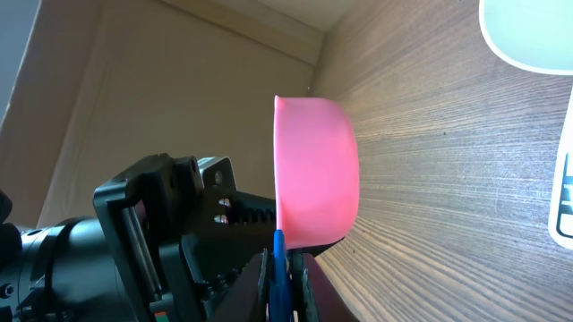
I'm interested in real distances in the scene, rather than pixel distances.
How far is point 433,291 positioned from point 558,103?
0.189 metres

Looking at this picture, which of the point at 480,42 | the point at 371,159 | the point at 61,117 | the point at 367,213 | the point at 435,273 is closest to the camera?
the point at 435,273

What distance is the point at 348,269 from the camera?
0.417 metres

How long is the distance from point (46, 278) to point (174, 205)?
60mm

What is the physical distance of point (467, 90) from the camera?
303mm

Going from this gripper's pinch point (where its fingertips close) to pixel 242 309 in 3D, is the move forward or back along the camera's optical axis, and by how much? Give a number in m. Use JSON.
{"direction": "back", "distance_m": 0.035}

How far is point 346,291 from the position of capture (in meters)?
0.405

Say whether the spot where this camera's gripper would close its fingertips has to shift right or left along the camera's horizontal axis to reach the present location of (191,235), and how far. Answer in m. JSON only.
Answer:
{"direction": "left", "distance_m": 0.037}

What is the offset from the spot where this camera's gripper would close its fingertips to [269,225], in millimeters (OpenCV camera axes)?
(-7, -4, 41)

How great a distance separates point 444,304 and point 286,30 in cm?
79.7

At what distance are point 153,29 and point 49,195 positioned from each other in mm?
505

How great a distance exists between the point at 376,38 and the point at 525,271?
0.462 meters

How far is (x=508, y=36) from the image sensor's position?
0.168 metres

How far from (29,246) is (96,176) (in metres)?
0.718

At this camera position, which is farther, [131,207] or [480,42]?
[480,42]

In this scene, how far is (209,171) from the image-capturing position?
207 mm

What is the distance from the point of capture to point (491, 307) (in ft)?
0.728

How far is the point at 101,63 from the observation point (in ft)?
2.438

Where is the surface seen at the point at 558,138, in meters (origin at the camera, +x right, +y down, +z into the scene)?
(0.202, -0.017, 0.212)

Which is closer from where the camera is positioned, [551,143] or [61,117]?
[551,143]

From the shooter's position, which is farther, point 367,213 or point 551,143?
point 367,213

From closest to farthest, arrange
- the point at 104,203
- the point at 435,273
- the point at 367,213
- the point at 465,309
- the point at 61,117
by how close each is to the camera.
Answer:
the point at 104,203 → the point at 465,309 → the point at 435,273 → the point at 367,213 → the point at 61,117

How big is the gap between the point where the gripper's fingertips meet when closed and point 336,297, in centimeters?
3.3

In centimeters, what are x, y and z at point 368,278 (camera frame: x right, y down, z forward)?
(10.8, 15.1, 36.8)

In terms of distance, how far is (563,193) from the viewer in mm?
183

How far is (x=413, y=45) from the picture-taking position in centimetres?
42.6

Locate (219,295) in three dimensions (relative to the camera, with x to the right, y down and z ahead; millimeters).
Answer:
(-28, 58, 125)
